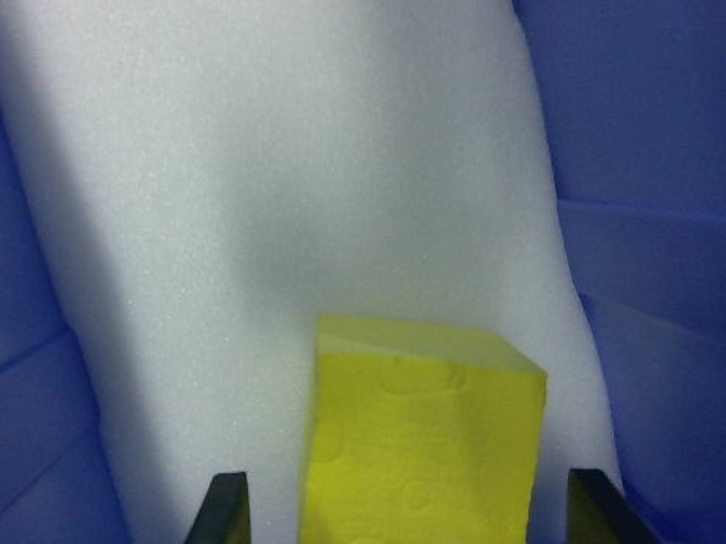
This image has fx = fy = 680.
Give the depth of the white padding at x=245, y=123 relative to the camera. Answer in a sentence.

The picture puts the white padding at x=245, y=123 at a depth of 22.5 cm.

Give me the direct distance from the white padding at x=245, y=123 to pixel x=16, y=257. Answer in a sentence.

The segment joining the white padding at x=245, y=123 and pixel x=16, y=257 has a length of 8.3 cm.

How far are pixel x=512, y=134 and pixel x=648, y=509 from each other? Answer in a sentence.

The distance separating pixel x=512, y=134 and pixel x=648, y=509 is roughly 13.3 cm.

